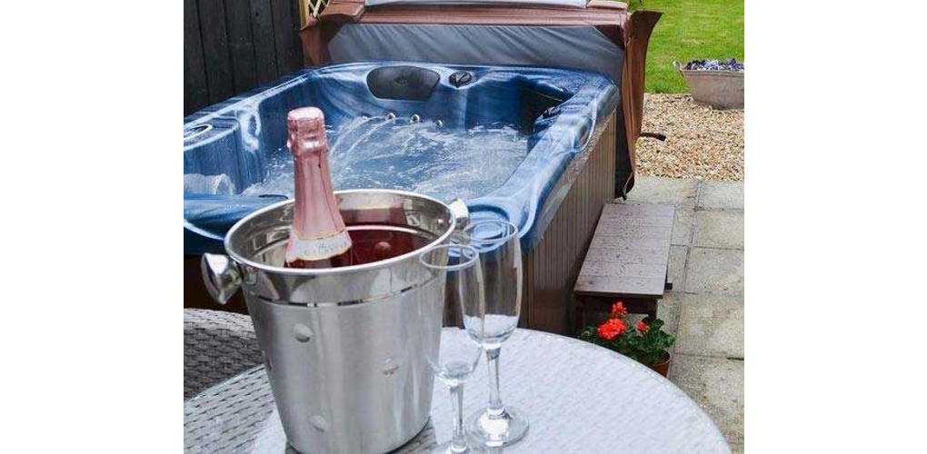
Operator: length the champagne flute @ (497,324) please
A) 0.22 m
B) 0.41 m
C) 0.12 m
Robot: A
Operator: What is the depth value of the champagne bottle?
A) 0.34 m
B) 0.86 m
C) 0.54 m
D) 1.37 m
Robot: D
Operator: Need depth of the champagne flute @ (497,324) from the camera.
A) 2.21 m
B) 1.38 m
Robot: B
